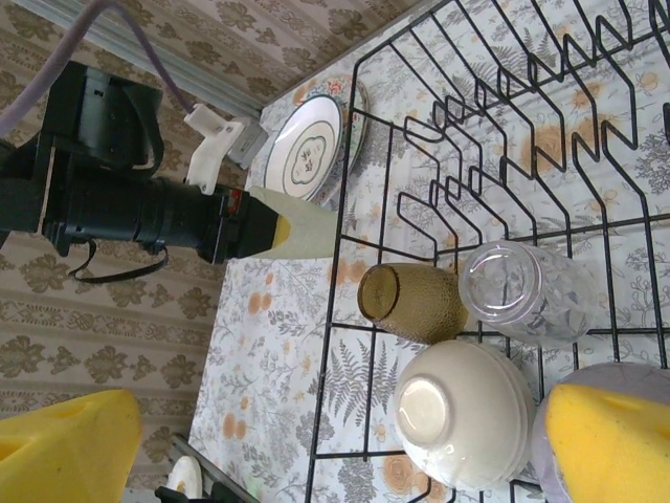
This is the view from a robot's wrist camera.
Prompt: After a quarter turn to the left, which edge would the lilac bowl at x=635, y=379 be closer to, the top or bottom?
Response: top

Prompt: Would the cream bowl at x=464, y=408 sit on the right once the photo is rotated through 180 degrees?
Response: no

